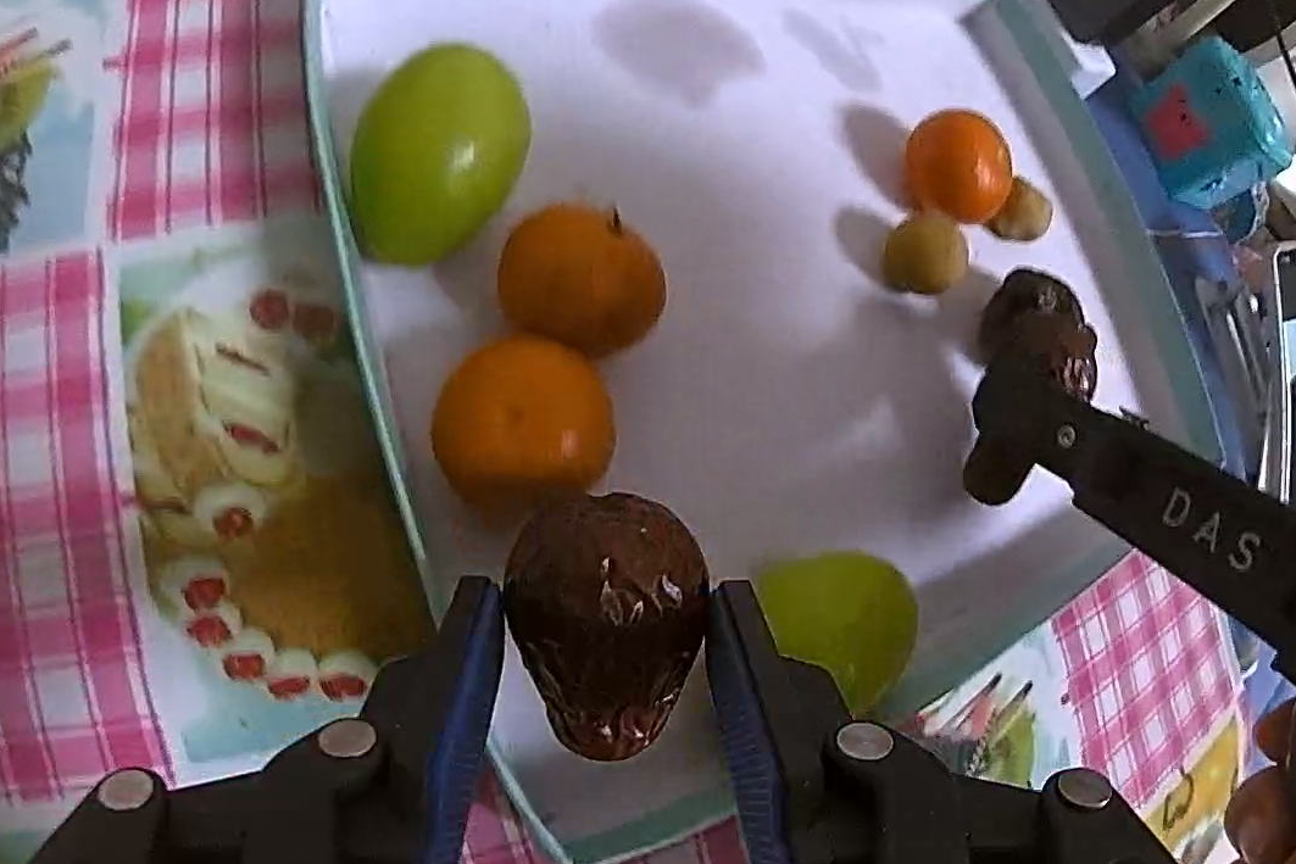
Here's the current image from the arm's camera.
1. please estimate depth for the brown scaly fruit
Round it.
10 cm.
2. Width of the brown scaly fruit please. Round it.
That'd be about 3 cm.
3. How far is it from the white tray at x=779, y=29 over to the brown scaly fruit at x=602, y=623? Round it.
It's about 22 cm.
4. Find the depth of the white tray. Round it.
Its depth is about 24 cm.
